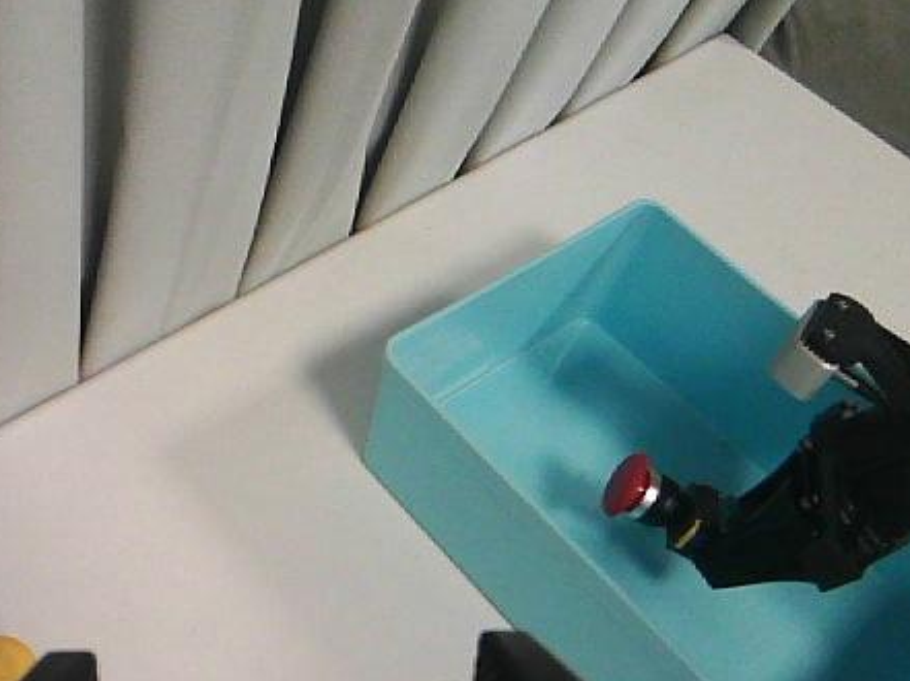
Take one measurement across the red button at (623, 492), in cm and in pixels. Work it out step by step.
Physical span ≈ 3.9 cm
Endpoints: (609, 515), (646, 459)
Span in pixels = sqrt((646 - 609)^2 + (515 - 459)^2) = 67 px
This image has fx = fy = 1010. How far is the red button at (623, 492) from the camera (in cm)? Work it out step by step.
Distance = focal length * physical span / span in pixels = 1010 * 3.9 / 67 = 58.8 cm
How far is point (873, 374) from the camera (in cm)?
45.6
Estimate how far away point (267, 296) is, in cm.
66.9
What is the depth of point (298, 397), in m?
0.629
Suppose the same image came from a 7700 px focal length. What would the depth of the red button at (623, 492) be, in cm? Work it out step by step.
Distance = focal length * physical span / span in pixels = 7700 * 3.9 / 67 = 448.2 cm
